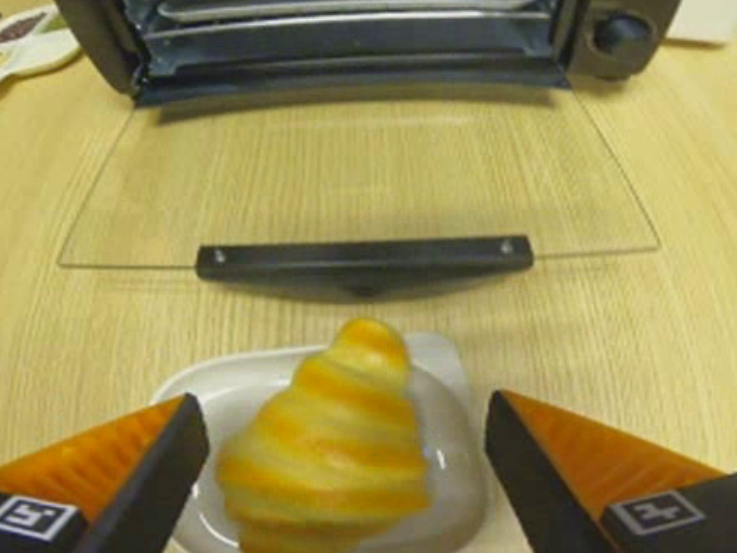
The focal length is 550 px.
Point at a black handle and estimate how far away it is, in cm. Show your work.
Pixel: (362, 259)
Endpoints: (195, 270), (534, 258)
Size in pixels = √((534 − 195)² + (270 − 258)²) = 339 px
Real size ≈ 15.6 cm
Distance = focal length × real size / size in pixels = 550 × 15.6 / 339 = 25.3 cm
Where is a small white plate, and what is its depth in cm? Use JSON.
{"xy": [452, 467], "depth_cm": 21.7}
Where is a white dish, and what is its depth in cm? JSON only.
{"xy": [12, 48], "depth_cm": 49.6}
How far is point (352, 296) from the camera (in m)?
0.282
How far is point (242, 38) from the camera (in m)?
0.355
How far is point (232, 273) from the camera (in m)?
0.247
